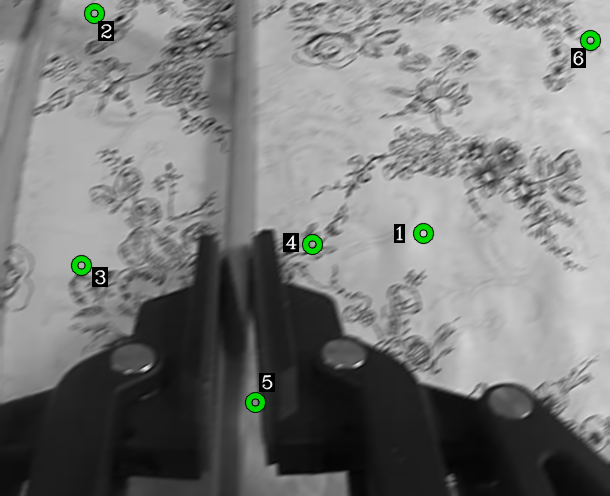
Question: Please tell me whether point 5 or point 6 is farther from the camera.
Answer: Point 6 sits farther back.

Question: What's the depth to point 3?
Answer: Point 3 sits about 0.129 m away.

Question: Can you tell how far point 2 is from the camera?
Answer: It's roughly 0.173 m from the lens.

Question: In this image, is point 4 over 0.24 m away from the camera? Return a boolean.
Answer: false

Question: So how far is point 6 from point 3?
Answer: Roughly 0.193 m in a straight line.

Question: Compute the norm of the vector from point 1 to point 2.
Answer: About 0.139 m.

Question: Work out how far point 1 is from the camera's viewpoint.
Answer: Roughly 0.138 m.

